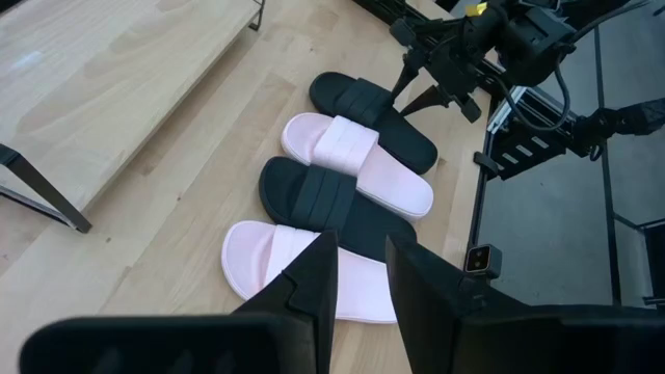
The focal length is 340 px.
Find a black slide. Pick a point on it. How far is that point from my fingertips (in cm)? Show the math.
Where the fingertips would meet: at (366, 249), depth ≈ 11.0 cm
Black slide: at (345, 97), depth ≈ 51.8 cm
Ahead = object depth − fingertip depth = 51.8 − 11.0 = 40.8 cm
Right of the fingertips ≈ 0.6 cm
Down from the fingertips ≈ -16.3 cm
Total distance = √(ahead² + right² + down²) = √(40.8² + 0.6² + (-16.3)²) = 43.9 cm
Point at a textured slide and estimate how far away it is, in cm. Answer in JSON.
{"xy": [326, 141], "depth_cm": 47.4}
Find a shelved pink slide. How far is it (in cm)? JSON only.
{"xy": [262, 247], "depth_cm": 40.5}
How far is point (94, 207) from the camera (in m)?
0.373
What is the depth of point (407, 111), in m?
0.526
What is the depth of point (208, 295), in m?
0.385
